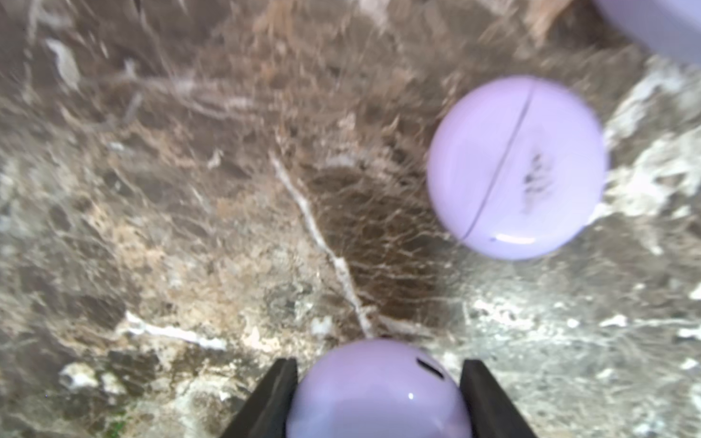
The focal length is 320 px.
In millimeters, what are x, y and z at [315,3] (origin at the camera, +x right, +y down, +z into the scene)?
(-11, -64, 98)

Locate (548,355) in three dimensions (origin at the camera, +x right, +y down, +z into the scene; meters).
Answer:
(0.073, 0.047, 0.115)

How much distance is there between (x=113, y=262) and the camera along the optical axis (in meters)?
0.13

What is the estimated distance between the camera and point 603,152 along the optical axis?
80 millimetres

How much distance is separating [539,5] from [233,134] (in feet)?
0.35

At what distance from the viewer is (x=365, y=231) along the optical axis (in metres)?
0.12

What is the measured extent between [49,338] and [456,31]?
19.4 cm

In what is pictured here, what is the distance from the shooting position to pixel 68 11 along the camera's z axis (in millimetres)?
112

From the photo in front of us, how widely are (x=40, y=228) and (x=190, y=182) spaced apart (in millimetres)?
65

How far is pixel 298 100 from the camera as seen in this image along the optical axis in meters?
0.11

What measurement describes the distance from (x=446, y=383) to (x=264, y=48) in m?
0.11

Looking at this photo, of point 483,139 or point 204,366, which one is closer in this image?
point 483,139

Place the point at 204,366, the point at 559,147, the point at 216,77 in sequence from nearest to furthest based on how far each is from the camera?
1. the point at 559,147
2. the point at 216,77
3. the point at 204,366

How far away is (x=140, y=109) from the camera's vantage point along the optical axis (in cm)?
11.7

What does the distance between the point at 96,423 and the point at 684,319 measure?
23.7 cm

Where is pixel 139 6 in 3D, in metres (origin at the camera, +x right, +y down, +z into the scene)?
(-0.069, -0.066, 0.108)

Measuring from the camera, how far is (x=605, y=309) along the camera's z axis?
10.7cm

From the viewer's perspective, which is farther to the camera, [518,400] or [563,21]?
[518,400]

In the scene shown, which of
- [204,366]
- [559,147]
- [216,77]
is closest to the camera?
[559,147]

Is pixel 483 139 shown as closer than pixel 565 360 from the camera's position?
Yes

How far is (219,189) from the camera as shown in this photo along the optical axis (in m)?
0.12

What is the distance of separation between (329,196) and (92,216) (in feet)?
0.30

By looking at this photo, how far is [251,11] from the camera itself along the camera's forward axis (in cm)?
10.2
